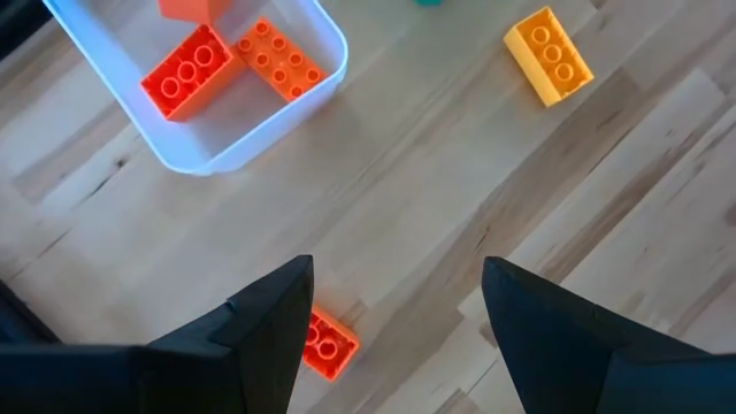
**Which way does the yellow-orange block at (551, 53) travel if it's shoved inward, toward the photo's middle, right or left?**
left

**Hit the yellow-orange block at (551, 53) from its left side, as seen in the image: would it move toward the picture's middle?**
no

